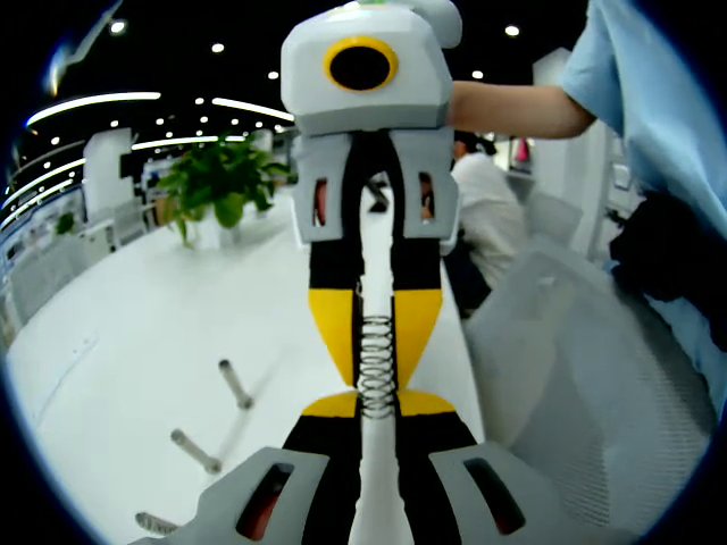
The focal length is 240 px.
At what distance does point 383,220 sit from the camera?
0.780 meters

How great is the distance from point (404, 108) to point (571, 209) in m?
1.286

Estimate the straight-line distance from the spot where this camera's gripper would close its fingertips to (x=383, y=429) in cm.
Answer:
9.5

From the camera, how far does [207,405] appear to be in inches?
6.79

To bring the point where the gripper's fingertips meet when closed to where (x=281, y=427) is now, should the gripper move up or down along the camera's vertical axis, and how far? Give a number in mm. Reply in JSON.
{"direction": "down", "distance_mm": 72}

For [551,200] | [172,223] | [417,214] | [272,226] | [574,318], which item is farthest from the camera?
[551,200]

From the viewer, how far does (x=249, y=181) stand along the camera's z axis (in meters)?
0.491

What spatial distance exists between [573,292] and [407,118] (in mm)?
213

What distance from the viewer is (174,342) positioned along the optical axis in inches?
9.38

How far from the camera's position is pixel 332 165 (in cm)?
10.8

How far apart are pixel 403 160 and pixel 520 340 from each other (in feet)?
0.699

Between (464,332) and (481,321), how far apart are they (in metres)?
0.032

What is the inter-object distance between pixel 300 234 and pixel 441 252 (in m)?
0.066

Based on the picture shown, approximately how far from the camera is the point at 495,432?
172 mm

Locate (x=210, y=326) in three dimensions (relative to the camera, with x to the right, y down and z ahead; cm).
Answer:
(-22.4, 6.7, 27.9)

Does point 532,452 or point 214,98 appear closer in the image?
point 532,452

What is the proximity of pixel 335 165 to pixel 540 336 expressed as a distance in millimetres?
231

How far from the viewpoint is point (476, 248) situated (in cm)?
93.8

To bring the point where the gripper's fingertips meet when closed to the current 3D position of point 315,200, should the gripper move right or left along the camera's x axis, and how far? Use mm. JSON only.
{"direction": "left", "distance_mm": 31}

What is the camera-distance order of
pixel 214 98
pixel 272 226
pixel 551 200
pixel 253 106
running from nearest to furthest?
pixel 272 226, pixel 551 200, pixel 214 98, pixel 253 106

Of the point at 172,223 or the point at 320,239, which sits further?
the point at 172,223

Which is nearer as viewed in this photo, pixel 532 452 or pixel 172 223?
pixel 532 452

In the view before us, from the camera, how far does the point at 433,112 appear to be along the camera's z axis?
3.50 inches

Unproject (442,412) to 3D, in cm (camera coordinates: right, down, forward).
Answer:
(2.6, 4.9, 7.6)

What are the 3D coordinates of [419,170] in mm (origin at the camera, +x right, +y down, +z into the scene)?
(23, -50, 104)

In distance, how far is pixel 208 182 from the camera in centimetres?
42.2

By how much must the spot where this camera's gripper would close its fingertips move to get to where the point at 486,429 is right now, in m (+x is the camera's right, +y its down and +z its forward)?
(0.106, 0.086, 0.062)
